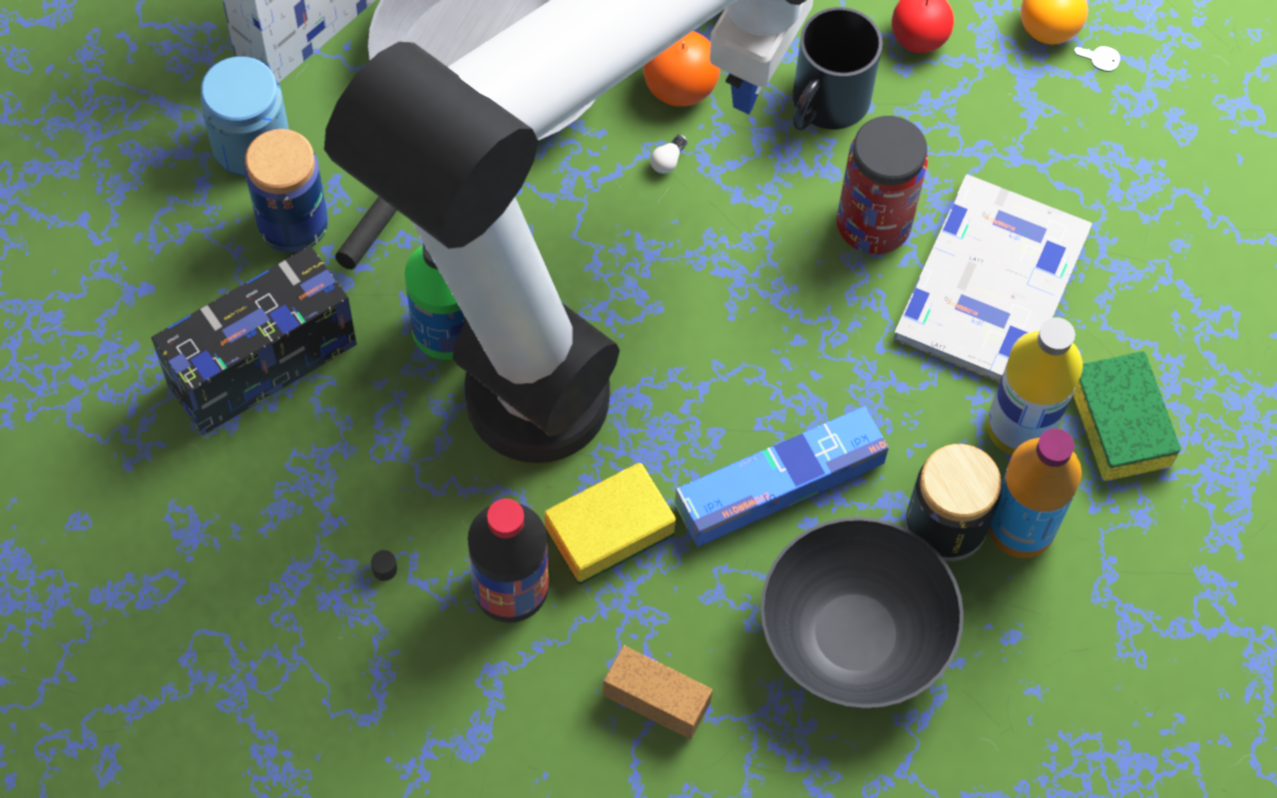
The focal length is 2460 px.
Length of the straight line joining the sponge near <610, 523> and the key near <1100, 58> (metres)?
around 0.71 m
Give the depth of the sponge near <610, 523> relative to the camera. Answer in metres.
around 2.18 m
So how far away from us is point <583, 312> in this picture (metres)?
around 2.31 m
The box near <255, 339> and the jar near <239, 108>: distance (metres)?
around 0.24 m
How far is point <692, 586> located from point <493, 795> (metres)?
around 0.26 m
